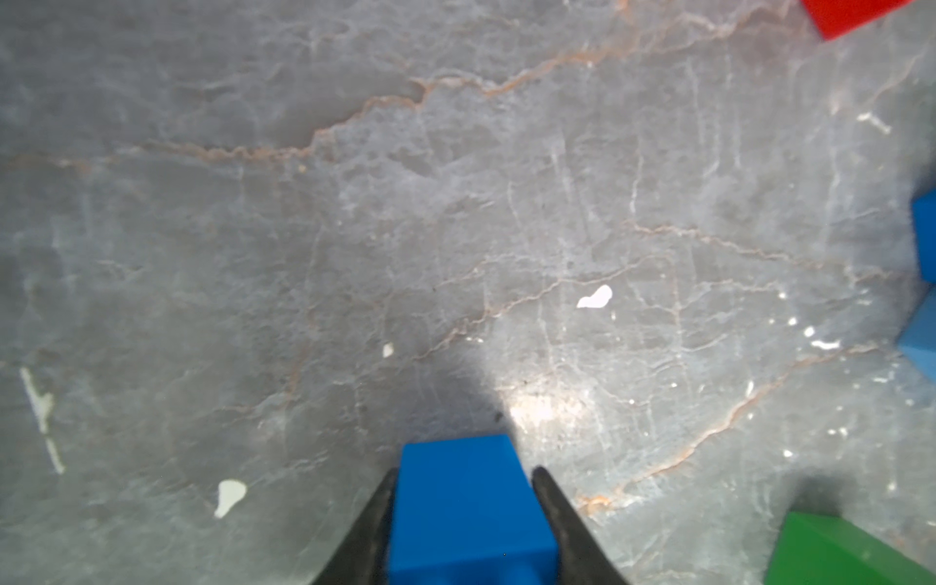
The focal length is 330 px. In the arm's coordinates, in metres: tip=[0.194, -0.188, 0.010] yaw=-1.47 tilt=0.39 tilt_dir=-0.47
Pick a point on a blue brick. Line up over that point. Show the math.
Blue brick: at (469, 531)
Spot straight below the gripper: (461, 468)
Gap right in the image ≈ -0.005 m, ignoring height (the point only appears right of the landing spot because of the viewpoint)
Gap up in the image ≈ 0.010 m, ignoring height (the point only appears below the landing spot because of the viewpoint)
Image right, in the arm's axes = (cos(yaw), sin(yaw)) = (cos(-1.47), sin(-1.47)) = (0.101, -0.995)
Image up, in the arm's axes = (-sin(yaw), cos(yaw)) = (0.995, 0.101)
Move = gap right × image right + gap up × image up = -0.005 × (0.101, -0.995) + 0.010 × (0.995, 0.101) = (0.009, 0.006) m
New position = tip + move = (0.194, -0.188) + (0.009, 0.006) = (0.203, -0.182) m
Distance to move = √(0.009² + 0.006²) = 0.011 m
Lined up before the move (within 0.02 m)? 0.011 < 0.02, so yes
